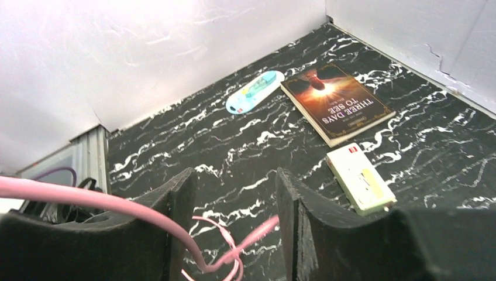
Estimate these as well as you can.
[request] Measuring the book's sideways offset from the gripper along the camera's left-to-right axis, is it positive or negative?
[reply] positive
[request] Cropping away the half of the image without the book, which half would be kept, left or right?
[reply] right
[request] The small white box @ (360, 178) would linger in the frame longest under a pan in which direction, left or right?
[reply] right
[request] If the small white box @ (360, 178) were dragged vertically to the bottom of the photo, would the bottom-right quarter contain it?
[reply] yes
